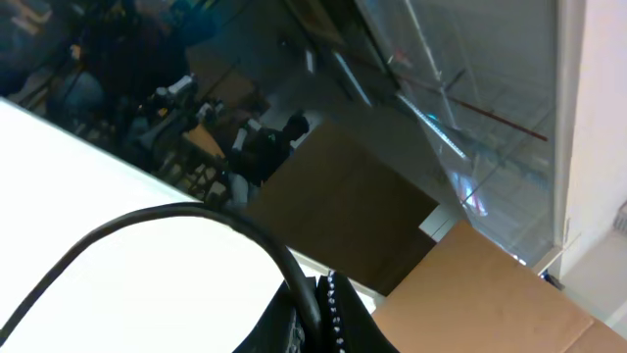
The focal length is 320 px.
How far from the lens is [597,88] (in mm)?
1081

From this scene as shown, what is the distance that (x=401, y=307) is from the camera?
1050mm

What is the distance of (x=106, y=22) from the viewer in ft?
1.603

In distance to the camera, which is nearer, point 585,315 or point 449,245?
point 585,315

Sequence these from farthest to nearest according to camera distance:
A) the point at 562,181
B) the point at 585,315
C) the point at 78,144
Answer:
the point at 562,181 → the point at 585,315 → the point at 78,144

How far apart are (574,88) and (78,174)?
4.322 feet

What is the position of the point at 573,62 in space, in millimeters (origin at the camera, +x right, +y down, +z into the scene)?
(758, -337, 926)

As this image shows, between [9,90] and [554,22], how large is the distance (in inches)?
48.49

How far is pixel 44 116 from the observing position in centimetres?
44.8

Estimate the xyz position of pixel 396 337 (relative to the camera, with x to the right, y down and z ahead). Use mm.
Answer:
(258, 516, 1015)

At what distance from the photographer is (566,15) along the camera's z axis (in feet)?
2.675

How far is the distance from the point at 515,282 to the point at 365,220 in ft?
1.526

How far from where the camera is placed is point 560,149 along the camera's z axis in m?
1.317

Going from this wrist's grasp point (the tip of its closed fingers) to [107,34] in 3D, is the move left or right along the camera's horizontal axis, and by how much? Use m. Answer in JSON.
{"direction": "left", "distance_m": 0.326}

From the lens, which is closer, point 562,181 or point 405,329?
point 405,329

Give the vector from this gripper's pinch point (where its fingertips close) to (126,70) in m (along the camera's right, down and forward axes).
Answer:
(-0.314, -0.212, 0.430)

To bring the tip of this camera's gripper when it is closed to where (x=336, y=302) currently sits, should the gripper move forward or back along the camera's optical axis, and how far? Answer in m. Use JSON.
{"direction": "back", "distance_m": 0.021}

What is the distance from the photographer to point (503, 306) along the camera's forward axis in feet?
2.949

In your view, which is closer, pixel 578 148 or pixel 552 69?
pixel 552 69

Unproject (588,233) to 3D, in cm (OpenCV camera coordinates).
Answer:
(217.5, 45.4, 251.3)

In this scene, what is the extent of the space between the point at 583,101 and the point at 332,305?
139.0 cm

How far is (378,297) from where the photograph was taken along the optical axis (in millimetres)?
1110

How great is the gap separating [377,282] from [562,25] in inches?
37.68

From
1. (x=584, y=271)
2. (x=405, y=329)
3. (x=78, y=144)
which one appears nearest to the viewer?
(x=78, y=144)

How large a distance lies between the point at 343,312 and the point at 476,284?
105.6 centimetres

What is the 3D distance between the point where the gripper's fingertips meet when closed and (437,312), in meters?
1.041

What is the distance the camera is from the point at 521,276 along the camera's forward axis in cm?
91.0
